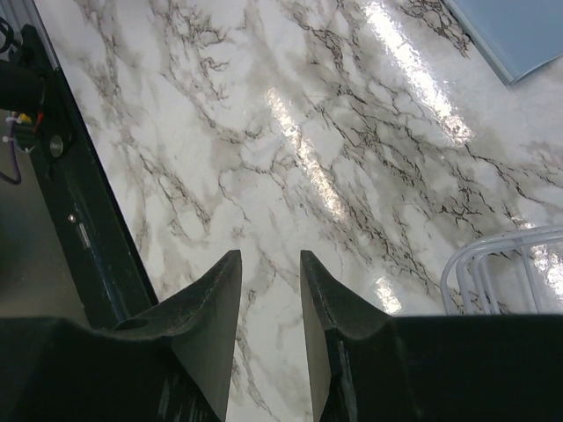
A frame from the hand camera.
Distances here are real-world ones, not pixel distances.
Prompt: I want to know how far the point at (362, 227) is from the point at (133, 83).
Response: 31.2 cm

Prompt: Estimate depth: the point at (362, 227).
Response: 27.7 cm

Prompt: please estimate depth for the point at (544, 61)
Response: 20.9 cm

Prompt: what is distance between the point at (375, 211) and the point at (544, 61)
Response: 14.2 cm

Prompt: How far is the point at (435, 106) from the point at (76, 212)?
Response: 44.7 cm

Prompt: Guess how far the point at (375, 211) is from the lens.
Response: 27.1 cm

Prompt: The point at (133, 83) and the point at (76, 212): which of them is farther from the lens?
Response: the point at (76, 212)

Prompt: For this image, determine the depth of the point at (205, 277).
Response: 11.3 cm

